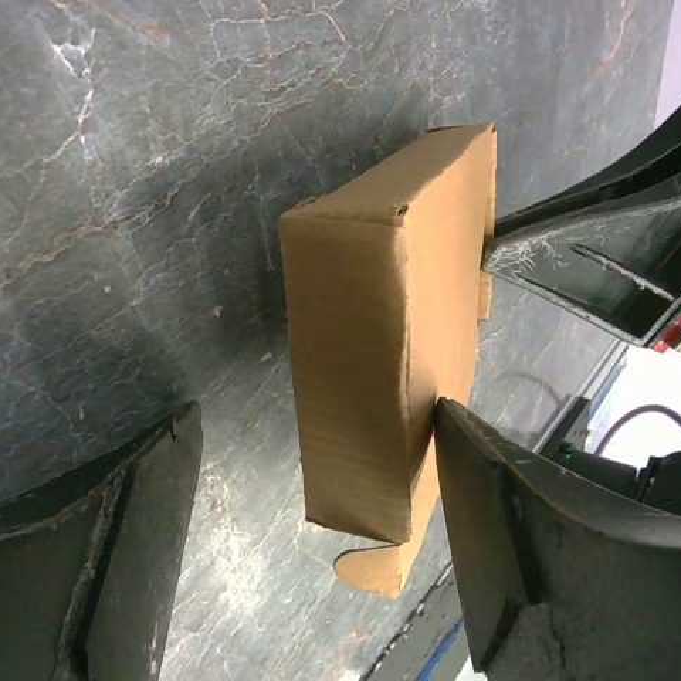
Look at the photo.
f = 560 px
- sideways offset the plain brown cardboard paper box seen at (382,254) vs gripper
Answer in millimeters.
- Maybe 13 mm to the right.
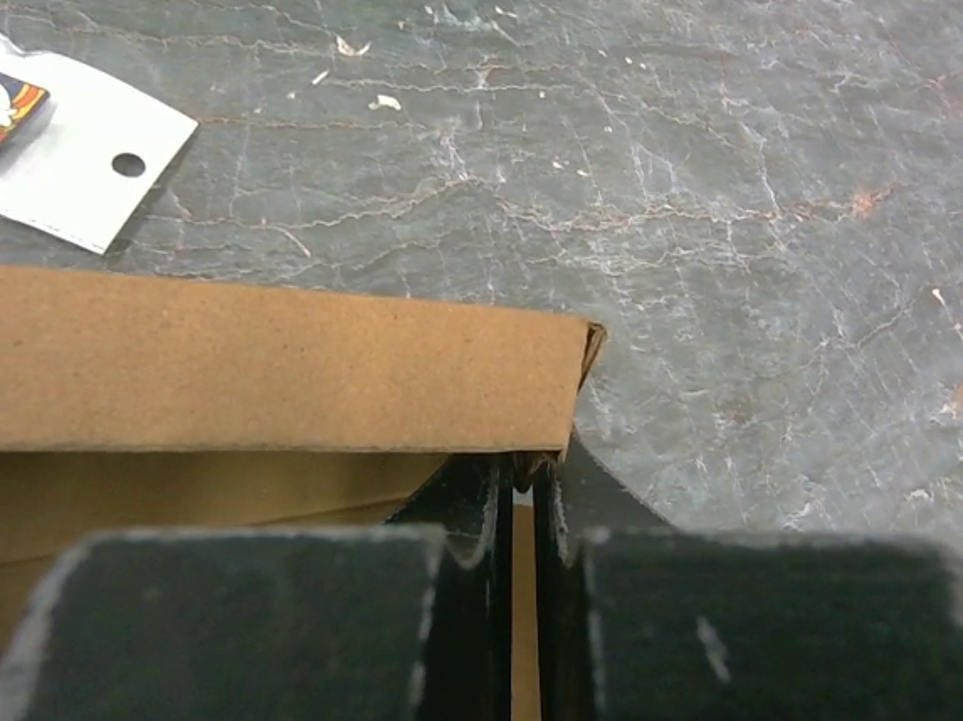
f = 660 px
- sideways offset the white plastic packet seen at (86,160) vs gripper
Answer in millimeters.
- Maybe 113 mm to the left.
